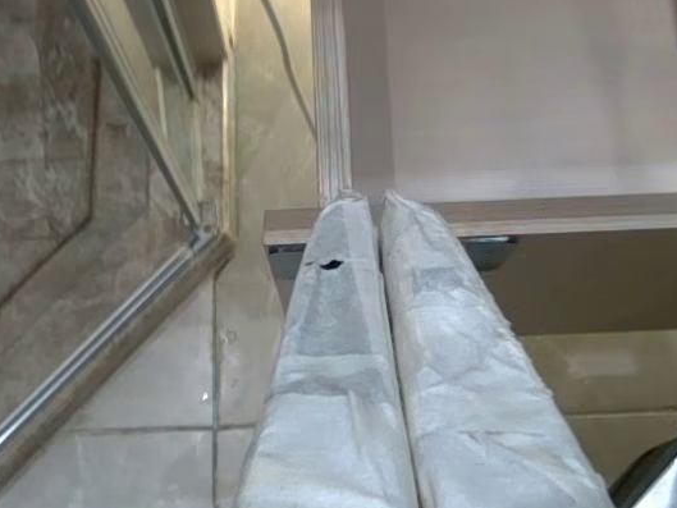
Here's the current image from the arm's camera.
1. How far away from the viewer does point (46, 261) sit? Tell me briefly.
From where the picture was taken, point (46, 261) is about 28.4 inches away.
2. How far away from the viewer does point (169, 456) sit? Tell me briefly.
From where the picture was taken, point (169, 456) is about 27.4 inches away.
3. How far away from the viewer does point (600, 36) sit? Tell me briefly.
From where the picture was taken, point (600, 36) is about 21.7 inches away.
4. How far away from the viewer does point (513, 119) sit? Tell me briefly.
From where the picture was taken, point (513, 119) is about 20.9 inches away.
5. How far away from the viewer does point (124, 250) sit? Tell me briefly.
From where the picture was taken, point (124, 250) is about 28.1 inches away.
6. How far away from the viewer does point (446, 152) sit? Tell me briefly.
From where the picture was taken, point (446, 152) is about 20.7 inches away.
